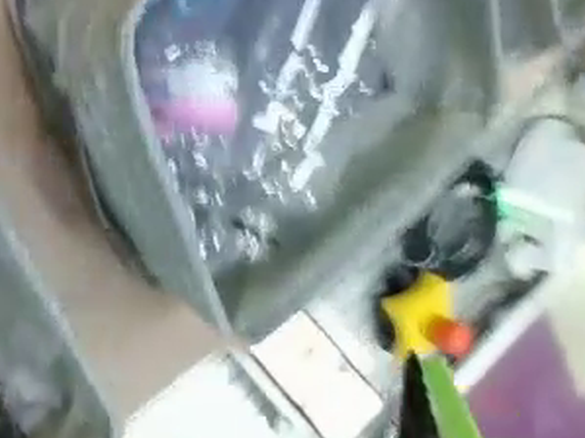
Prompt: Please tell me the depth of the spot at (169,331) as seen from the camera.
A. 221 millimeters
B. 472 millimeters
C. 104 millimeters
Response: B

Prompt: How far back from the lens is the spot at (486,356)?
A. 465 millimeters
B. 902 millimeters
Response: B

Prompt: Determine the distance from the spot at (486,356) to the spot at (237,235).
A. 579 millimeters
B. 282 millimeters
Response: A

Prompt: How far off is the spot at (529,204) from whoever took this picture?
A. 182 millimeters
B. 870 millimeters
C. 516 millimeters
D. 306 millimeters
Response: B

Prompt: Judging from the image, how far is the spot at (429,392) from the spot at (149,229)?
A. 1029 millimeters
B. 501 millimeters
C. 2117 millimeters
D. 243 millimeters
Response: D

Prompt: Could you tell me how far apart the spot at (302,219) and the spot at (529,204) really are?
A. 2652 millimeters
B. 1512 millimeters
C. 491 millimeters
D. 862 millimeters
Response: C

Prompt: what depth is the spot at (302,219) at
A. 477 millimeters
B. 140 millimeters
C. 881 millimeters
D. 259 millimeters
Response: A

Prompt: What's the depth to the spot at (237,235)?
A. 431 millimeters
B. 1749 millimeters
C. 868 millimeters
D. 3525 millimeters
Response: A

